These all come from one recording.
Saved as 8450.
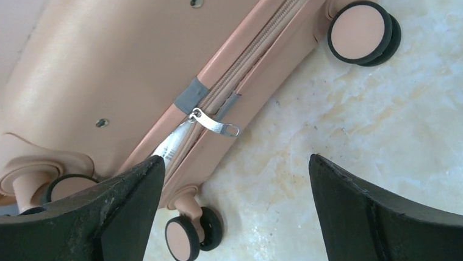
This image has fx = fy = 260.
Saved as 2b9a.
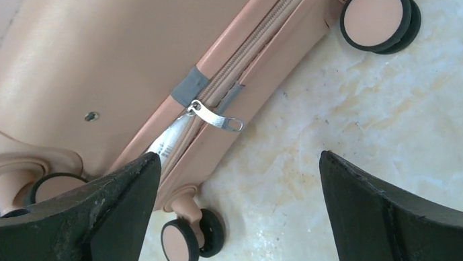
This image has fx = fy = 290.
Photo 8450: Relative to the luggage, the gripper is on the right.
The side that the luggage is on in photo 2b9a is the left.
